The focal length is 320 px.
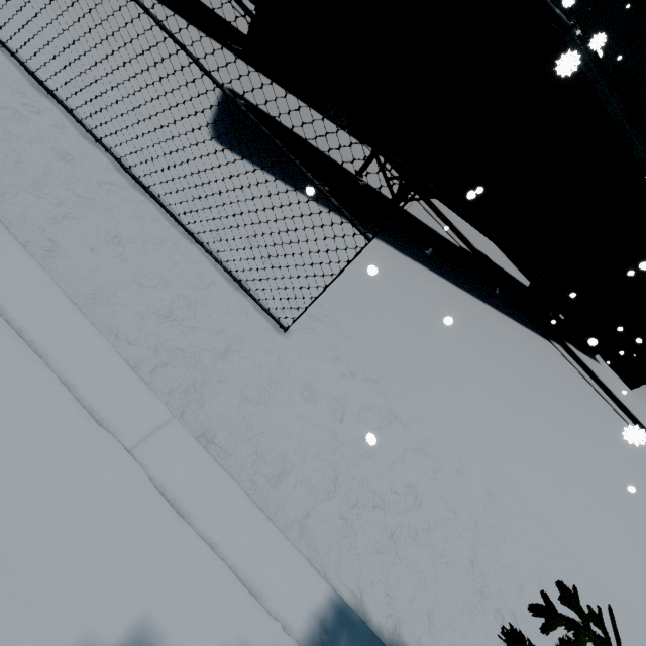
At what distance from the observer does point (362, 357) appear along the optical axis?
13.6ft

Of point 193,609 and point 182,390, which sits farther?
point 182,390

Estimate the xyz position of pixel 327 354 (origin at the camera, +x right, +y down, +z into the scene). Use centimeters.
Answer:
(5, 36, 370)

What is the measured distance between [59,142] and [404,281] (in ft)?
18.0

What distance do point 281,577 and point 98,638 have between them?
0.95m

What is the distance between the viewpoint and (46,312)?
2.07 meters

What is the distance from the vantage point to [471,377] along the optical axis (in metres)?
5.91

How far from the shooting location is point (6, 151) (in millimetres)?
2770

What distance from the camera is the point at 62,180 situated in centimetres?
294

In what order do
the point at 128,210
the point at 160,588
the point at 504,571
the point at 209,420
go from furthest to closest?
the point at 504,571 → the point at 128,210 → the point at 209,420 → the point at 160,588

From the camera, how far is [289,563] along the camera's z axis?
2.09 metres

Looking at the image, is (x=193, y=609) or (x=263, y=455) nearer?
(x=193, y=609)

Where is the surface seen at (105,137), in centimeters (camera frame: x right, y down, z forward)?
(-227, -193, 337)

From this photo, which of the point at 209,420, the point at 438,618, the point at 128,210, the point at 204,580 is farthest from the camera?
the point at 128,210

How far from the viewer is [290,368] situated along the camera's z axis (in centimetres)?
326

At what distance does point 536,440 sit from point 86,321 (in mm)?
7097

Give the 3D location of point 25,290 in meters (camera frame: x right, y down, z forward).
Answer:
(-1.91, -0.21, 2.07)

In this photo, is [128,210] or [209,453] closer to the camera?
[209,453]

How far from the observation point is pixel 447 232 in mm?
11039

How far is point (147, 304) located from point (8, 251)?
0.90m

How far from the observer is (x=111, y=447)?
191cm

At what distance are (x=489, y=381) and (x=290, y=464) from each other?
4.98 m

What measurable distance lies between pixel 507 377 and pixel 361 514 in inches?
217
